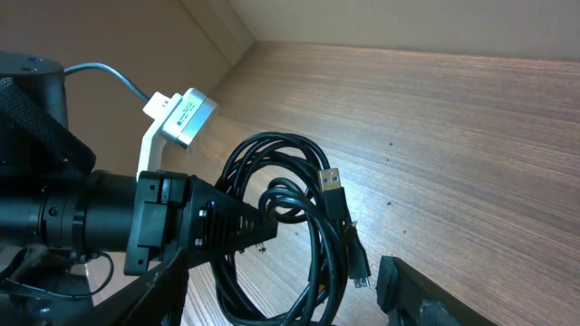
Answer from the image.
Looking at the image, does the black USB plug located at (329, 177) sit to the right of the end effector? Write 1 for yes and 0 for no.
1
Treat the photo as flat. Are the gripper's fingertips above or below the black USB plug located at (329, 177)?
below
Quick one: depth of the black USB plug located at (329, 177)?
19.2 cm
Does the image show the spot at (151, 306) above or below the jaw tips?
below
